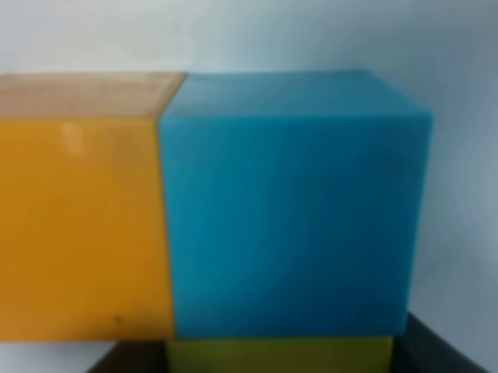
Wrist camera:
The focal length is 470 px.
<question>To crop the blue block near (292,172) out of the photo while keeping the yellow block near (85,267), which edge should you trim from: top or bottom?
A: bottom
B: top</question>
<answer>B</answer>
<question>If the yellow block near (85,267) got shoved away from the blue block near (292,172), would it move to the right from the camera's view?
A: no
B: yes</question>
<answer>A</answer>
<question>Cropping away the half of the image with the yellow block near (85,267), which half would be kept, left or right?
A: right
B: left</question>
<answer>A</answer>
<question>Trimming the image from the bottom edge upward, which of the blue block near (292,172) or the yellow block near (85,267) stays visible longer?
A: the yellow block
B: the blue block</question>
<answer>B</answer>
